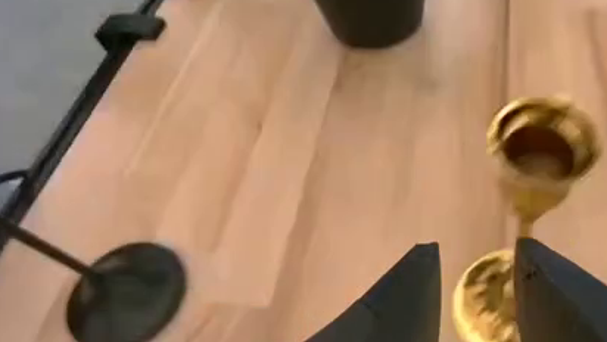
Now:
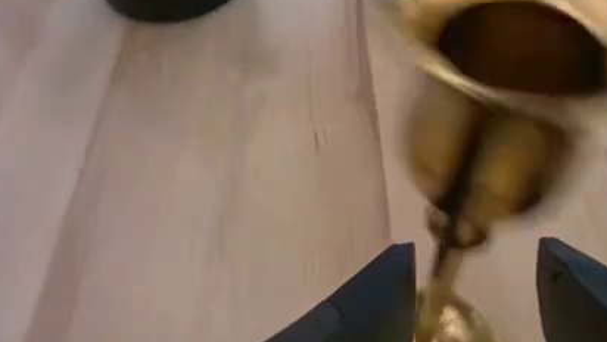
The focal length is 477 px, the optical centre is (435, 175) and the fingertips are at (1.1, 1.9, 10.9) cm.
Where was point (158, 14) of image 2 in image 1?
[364, 44]
